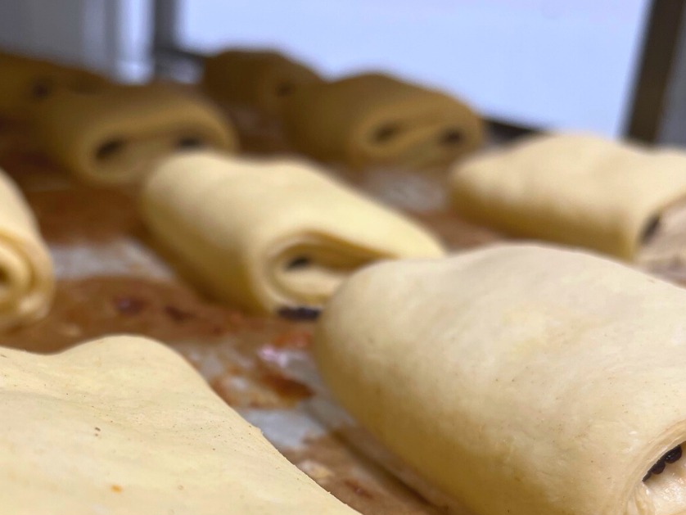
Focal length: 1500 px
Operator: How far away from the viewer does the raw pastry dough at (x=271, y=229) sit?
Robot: 38.5 centimeters
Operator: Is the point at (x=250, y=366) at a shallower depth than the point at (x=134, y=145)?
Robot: Yep
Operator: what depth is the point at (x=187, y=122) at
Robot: 51.0 centimeters
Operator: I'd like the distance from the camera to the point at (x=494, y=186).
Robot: 47.7 centimeters
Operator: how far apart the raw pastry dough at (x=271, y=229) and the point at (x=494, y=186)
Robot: 11.3 centimeters
